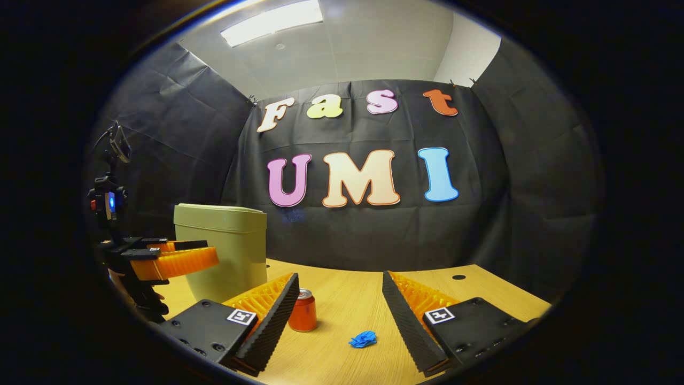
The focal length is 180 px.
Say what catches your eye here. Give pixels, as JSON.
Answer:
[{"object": "small blue crumpled paper", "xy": [363, 339]}]

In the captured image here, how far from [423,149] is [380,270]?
0.658 meters

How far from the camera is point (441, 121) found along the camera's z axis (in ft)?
2.365

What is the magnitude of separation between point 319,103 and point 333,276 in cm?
116.8

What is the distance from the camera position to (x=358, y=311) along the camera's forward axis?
33.3 centimetres

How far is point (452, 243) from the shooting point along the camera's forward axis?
23.43 inches

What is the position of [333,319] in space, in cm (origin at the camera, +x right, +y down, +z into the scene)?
(-2.1, 31.9, 29.5)

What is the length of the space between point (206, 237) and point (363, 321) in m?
0.384

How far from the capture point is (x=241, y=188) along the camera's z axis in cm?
96.3

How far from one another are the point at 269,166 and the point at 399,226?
2.712 ft

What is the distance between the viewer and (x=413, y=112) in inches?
30.78

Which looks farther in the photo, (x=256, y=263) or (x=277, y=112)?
(x=277, y=112)

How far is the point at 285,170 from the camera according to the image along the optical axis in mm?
912

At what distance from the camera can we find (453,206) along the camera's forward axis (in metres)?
0.622

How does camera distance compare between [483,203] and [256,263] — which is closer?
[256,263]

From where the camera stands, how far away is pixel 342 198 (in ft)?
2.561

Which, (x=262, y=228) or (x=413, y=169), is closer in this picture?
(x=262, y=228)

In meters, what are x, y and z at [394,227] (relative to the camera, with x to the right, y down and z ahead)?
(0.220, 0.142, 0.686)
